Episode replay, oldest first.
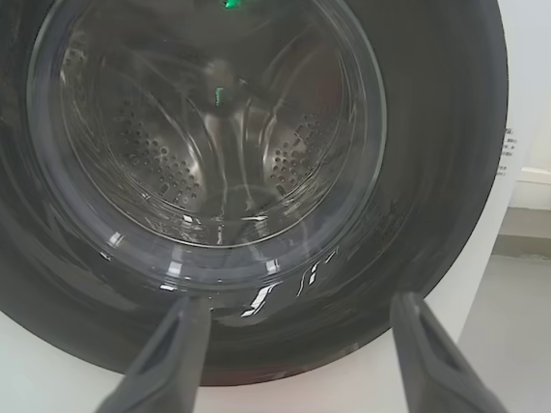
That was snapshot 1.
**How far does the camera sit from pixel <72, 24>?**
35.9 centimeters.

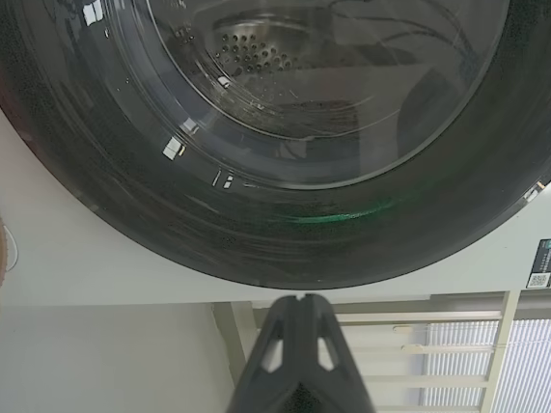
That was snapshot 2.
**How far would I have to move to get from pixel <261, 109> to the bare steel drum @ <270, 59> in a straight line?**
4.3 centimeters.

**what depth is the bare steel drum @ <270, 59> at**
40.2 centimeters.

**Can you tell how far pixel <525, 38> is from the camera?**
32.0 centimeters.

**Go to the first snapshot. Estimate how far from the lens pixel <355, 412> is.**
53.0 centimeters.

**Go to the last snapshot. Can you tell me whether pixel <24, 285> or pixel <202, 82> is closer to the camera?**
Pixel <202, 82>.

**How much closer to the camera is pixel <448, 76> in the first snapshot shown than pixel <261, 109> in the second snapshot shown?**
6.2 centimeters.

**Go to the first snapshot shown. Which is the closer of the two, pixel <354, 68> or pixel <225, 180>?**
Pixel <354, 68>.

